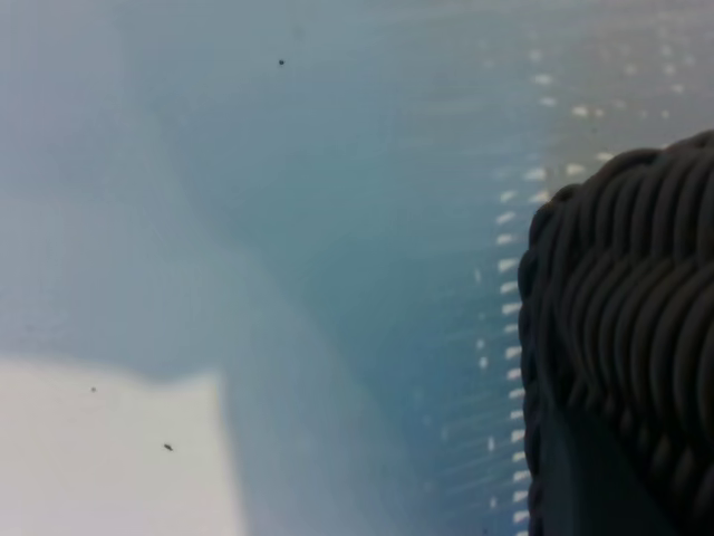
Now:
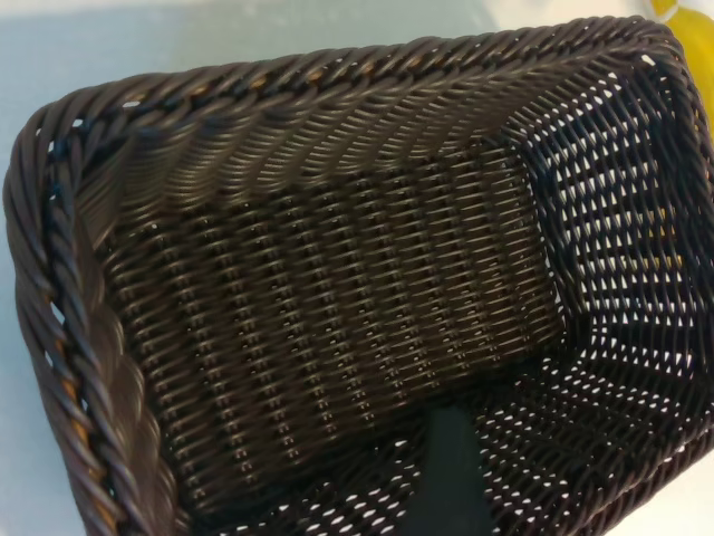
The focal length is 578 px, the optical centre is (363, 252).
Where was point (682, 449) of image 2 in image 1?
out of view
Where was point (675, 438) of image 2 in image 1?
out of view
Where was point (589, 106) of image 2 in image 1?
out of view
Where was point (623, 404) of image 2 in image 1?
out of view
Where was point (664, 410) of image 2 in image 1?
out of view
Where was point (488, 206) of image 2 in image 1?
out of view
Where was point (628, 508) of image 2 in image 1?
out of view
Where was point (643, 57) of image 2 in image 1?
out of view
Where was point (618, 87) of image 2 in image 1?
out of view
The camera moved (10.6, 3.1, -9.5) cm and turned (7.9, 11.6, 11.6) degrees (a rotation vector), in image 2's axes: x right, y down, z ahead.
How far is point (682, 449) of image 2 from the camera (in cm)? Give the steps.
Match in image 1: out of view, so can't triangulate
Depth by eye ≈ 28.8 cm
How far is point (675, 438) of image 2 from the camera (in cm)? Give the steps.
Match in image 1: out of view, so can't triangulate
Depth by eye ≈ 28.9 cm
